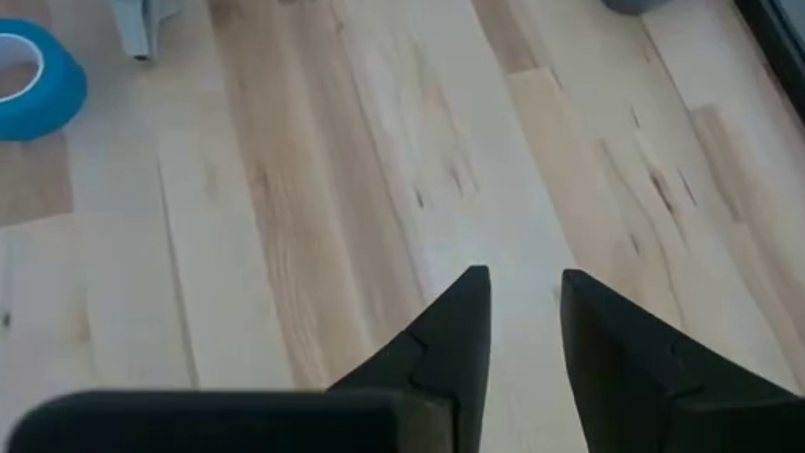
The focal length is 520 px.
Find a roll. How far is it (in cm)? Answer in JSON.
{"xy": [22, 116], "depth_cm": 26.7}
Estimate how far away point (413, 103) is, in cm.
34.0
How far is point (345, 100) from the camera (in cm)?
33.1
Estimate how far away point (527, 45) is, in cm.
37.5
